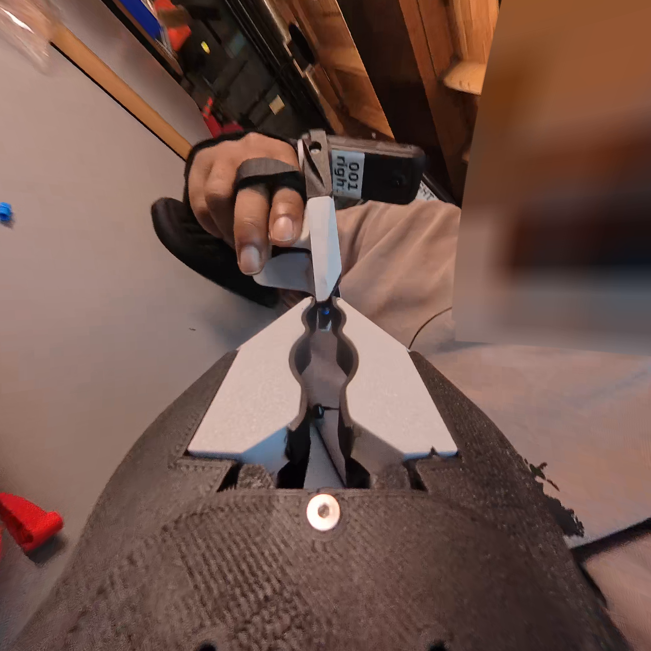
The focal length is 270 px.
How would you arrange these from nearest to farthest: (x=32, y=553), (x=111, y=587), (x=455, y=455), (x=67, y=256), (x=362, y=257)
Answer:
(x=111, y=587)
(x=455, y=455)
(x=32, y=553)
(x=67, y=256)
(x=362, y=257)

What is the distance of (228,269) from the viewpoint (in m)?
0.33

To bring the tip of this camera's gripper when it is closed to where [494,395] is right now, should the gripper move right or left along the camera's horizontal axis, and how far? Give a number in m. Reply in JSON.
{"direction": "right", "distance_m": 0.148}

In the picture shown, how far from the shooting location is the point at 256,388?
0.264 ft

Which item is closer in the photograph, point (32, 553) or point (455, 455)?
point (455, 455)

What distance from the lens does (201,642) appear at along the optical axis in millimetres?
37

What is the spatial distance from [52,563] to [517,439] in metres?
0.28

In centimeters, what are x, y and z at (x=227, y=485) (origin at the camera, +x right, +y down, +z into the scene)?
(-2.1, 3.5, 5.9)

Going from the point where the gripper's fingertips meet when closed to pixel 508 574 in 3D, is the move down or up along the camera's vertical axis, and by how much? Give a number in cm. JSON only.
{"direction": "down", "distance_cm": 5.4}

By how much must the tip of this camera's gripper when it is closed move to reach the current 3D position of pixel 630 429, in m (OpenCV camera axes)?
(0.226, 0.092, 0.050)

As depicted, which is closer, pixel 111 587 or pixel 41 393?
pixel 111 587

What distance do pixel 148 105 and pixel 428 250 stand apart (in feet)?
1.84

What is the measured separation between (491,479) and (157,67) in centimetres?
152.4

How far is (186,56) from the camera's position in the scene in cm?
371.6

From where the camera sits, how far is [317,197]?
157 millimetres

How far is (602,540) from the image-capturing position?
0.630 ft

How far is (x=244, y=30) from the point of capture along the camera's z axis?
450.8cm

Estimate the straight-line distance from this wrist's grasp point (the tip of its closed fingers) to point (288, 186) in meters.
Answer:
0.07

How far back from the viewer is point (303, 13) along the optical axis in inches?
186.37

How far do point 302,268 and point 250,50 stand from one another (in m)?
6.63

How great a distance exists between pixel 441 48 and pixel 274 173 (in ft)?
16.04

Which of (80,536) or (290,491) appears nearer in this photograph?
(290,491)

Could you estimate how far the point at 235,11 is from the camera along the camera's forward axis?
14.241 ft

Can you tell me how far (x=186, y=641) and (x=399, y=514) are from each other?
0.117ft

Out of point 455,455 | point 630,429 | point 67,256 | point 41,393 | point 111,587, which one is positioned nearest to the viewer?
point 111,587

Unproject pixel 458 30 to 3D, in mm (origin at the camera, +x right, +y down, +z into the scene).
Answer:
(1571, -3480, 3224)

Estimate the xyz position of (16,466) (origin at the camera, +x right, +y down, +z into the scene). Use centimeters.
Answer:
(-11.3, 5.1, 9.9)
